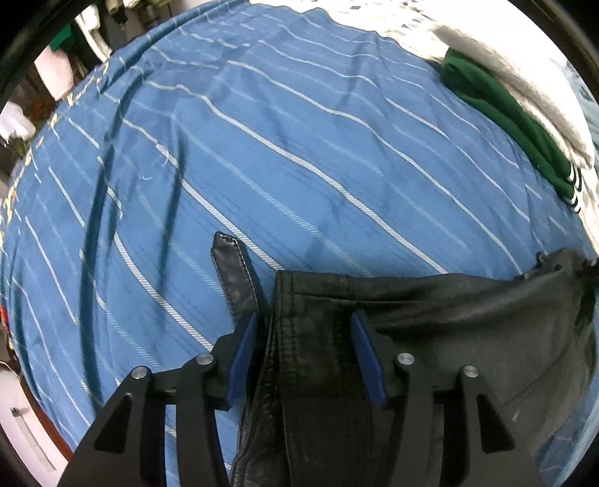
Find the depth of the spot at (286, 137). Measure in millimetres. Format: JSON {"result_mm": 174}
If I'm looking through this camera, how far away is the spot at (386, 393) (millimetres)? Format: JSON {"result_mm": 59}
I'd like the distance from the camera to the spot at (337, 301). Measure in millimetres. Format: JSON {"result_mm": 126}
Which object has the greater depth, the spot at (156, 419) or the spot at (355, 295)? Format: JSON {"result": "spot at (355, 295)"}
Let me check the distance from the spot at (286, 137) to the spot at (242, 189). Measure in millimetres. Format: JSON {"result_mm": 62}
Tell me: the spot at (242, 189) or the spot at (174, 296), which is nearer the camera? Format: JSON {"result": "spot at (174, 296)"}
